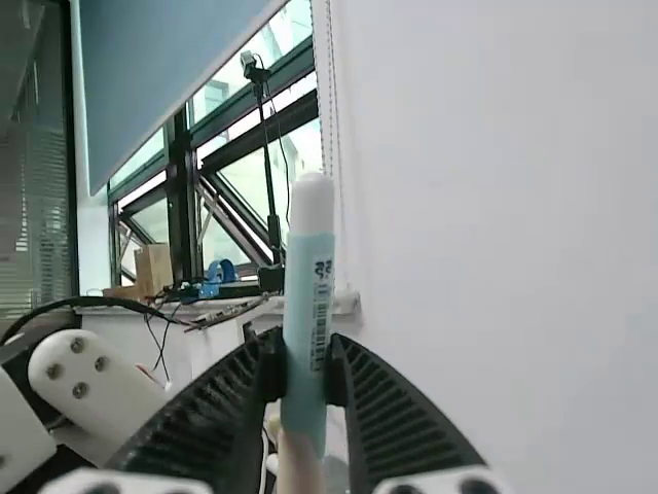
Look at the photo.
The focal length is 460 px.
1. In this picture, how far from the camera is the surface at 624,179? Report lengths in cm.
44.3 cm
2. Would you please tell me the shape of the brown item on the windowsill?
It is box-shaped, with flat sides.
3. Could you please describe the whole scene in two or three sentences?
A robot gripper with black, ribbed fingers is holding a slim, upright object in front of a plain white wall. To the left there are dark-framed windows with a blind partly lowered, and a sill with a cardboard-coloured box, cables and a blue item on it. A camera-like device stands on a thin black pole near the window.
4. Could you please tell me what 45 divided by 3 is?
It is 15.
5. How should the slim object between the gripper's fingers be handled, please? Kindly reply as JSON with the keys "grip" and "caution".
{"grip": "Hold it gently but firmly around the middle with both fingers", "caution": "Avoid squeezing too hard or letting it tilt and slip"}
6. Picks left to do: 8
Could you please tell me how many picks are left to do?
8 picks
